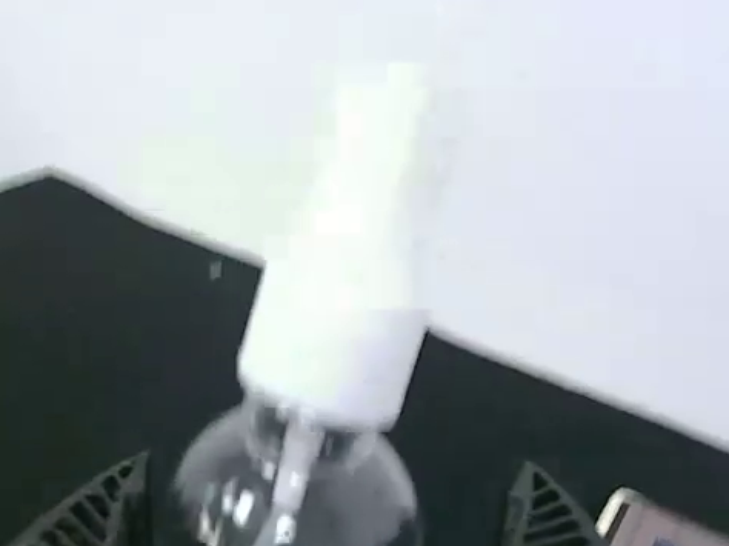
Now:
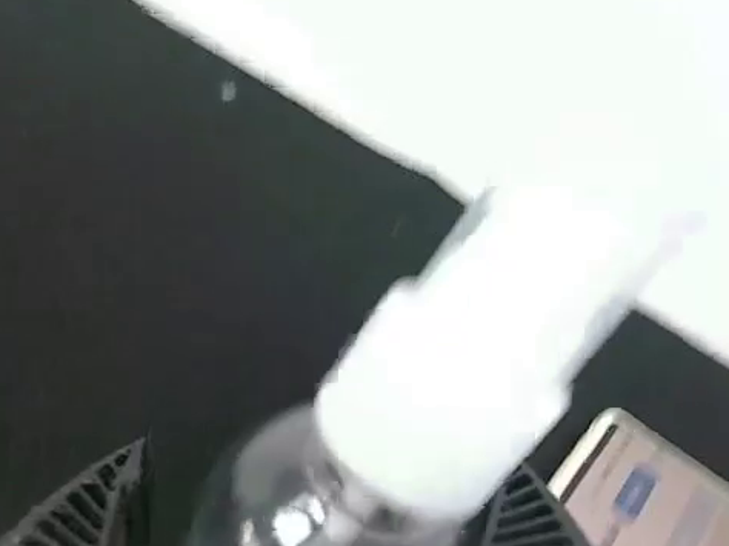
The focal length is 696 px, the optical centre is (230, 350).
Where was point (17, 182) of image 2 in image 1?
[33, 354]
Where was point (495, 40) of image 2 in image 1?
[438, 202]
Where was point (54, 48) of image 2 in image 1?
[61, 254]
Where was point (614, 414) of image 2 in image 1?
[624, 494]
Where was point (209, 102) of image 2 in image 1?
[199, 281]
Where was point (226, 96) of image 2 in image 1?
[213, 275]
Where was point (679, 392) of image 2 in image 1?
[685, 476]
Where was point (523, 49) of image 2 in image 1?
[464, 206]
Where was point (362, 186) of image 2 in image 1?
hidden
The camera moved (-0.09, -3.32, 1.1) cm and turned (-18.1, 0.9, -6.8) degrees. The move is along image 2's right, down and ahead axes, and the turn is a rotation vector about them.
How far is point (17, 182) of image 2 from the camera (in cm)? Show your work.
In image 1: (33, 354)
Lens distortion: small
Corrected for the turn = (33, 354) rotated by (18.1, -0.9, 6.8) degrees = (24, 101)
Shift in y = 101 - 182 = -81 px
Pixels from centre = 101 - 350 = -249 px
Depth = (focal length · move down - pixels from centre · move ahead) / shift = (696 · (-3.32) - (-249) · 1.1) / (-81) = (-2310.72 - (-273.9)) / (-81) = -2036.82 / (-81) = 25.1 cm
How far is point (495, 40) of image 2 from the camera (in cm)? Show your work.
In image 1: (438, 202)
Lens distortion: small
Corrected for the turn = (438, 202) rotated by (18.1, -0.9, 6.8) degrees = (483, -21)
Shift in y = -21 - 40 = -61 px
Pixels from centre = -21 - 350 = -371 px
Depth = (focal length · move down - pixels from centre · move ahead) / shift = (696 · (-3.32) - (-371) · 1.1) / (-61) = (-2310.72 - (-408.1)) / (-61) = -1902.62 / (-61) = 31.2 cm
